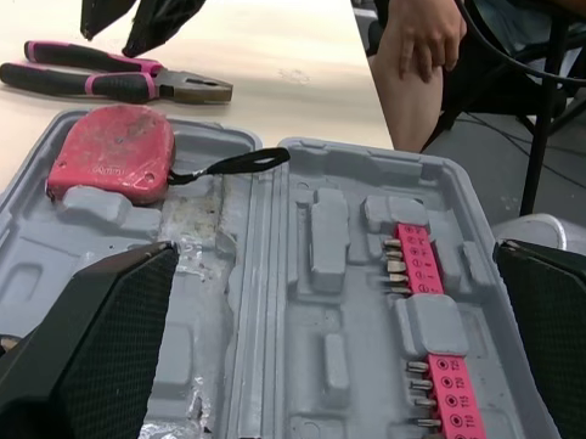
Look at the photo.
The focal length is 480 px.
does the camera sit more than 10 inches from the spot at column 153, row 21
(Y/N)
N

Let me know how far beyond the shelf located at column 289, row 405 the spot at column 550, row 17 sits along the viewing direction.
shelf not visible

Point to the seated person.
column 448, row 21

